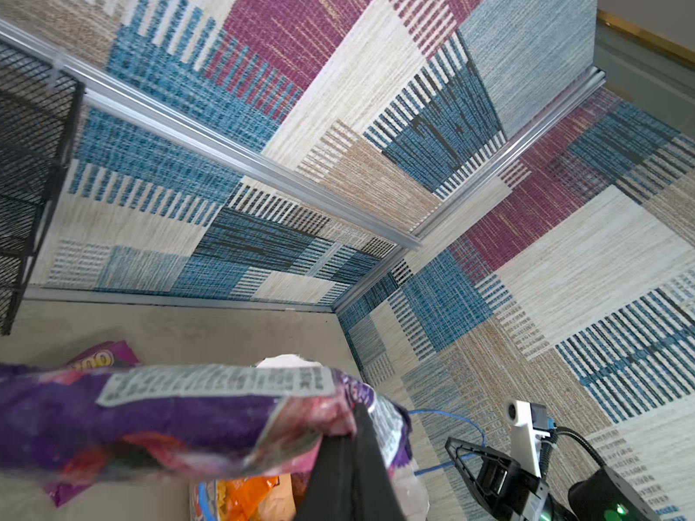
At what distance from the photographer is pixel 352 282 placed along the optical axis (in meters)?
1.015

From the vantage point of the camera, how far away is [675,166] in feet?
1.872

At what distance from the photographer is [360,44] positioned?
0.416 m

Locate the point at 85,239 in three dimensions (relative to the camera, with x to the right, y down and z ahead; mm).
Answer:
(-440, -33, 490)

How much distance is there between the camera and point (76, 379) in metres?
0.091

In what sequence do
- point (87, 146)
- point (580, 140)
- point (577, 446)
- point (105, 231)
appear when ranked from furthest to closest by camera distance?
point (580, 140) → point (577, 446) → point (105, 231) → point (87, 146)

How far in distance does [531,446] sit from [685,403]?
39.6 centimetres

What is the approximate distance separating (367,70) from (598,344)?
0.686 m

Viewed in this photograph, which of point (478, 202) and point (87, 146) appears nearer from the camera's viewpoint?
point (87, 146)

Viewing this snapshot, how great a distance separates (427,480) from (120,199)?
936 millimetres

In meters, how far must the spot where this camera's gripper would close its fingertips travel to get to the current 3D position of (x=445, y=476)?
0.875

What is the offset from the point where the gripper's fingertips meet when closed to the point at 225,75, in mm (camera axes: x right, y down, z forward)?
(-163, -281, 290)

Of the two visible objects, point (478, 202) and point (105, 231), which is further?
point (478, 202)

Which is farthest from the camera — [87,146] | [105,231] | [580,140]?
[580,140]

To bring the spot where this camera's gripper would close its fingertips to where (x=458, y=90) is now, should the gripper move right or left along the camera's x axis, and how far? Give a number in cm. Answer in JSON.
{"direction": "right", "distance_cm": 21.4}

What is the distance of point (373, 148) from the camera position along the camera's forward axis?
0.583 metres

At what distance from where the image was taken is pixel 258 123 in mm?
455

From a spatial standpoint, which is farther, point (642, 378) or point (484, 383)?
point (484, 383)

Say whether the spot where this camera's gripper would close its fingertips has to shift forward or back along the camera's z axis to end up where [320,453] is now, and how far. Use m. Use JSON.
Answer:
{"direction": "back", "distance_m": 0.023}

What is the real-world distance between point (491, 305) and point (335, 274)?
45.4 centimetres

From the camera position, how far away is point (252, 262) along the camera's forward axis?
717 millimetres

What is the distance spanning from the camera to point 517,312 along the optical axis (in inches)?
28.33

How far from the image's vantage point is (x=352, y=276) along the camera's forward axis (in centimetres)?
98.1

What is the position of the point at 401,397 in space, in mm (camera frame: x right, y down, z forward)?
(162, 388, 892)

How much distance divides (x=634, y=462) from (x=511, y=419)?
1.218ft

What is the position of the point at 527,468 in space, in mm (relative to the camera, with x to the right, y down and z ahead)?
(234, 252, 384)

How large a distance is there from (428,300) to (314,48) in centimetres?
68.2
